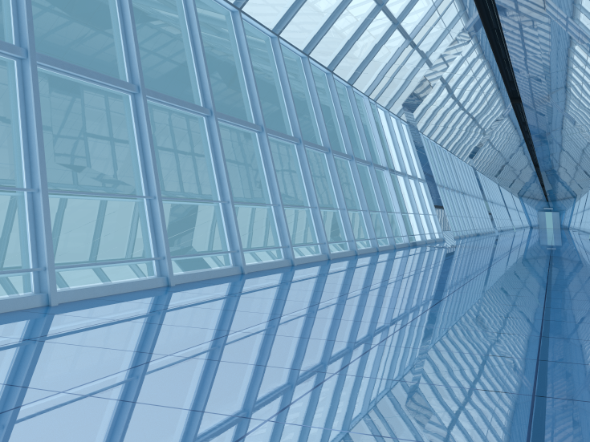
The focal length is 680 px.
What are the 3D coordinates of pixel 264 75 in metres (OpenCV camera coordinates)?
(-1.62, -7.32, 35.21)

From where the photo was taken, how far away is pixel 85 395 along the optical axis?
3.49m

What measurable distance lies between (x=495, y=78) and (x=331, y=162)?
13.9 ft

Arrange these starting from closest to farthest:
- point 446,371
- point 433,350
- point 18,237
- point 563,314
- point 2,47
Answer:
1. point 446,371
2. point 433,350
3. point 2,47
4. point 563,314
5. point 18,237

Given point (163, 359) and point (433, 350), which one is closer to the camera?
point (163, 359)

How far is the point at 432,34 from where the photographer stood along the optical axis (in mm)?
10969

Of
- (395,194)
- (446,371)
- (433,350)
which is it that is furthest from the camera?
(395,194)

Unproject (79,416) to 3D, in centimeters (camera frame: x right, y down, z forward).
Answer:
(-86, 74, 316)

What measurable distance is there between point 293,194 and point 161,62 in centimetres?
1380

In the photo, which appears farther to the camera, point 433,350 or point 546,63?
point 546,63

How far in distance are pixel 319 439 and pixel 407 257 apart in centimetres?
1255

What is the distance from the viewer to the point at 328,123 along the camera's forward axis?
3393cm

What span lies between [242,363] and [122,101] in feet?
127

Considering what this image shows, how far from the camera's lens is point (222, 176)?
10.2 meters

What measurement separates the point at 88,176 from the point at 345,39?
31317mm

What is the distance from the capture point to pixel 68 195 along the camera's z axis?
139ft

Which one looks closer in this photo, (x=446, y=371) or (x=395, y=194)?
(x=446, y=371)

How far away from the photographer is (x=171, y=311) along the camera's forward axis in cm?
623

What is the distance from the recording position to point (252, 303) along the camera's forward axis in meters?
6.92

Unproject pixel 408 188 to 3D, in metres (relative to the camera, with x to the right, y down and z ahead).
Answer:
(3.54, -0.96, 21.88)

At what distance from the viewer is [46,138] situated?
4382 cm

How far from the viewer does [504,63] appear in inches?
502

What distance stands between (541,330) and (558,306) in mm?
1812
